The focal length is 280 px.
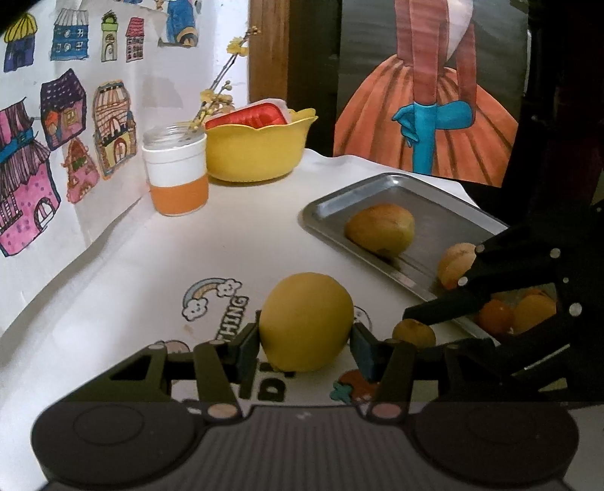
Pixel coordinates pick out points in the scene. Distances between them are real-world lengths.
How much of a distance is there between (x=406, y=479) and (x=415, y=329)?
5.23 inches

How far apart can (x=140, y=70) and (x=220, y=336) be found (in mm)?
322

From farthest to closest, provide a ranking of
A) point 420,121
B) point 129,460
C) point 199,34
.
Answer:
1. point 420,121
2. point 199,34
3. point 129,460

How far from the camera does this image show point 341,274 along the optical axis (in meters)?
0.250

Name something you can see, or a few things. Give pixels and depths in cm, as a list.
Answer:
- shallow grey metal tray (446, 217): 33.1 cm
- yellow scalloped bowl (261, 149): 34.7 cm
- large round yellow fruit (306, 321): 14.5 cm
- orange-and-white jar (177, 176): 29.2 cm

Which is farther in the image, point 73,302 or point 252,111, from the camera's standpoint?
point 252,111

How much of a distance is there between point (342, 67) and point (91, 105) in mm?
628

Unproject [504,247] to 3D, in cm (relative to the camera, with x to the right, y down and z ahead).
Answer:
(12.1, -0.8, 13.8)

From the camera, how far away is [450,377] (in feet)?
0.240

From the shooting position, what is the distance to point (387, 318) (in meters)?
0.208

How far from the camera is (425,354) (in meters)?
0.103

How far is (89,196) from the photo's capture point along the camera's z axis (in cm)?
20.2

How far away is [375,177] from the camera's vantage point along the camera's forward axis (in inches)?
15.05

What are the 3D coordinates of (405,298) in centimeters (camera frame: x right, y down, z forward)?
(8.6, 3.1, 22.6)

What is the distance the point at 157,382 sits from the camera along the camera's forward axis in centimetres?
7.0

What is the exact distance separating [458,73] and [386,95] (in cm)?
23.4

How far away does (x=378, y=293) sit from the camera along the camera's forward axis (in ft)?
0.756

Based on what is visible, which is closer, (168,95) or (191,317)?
(191,317)
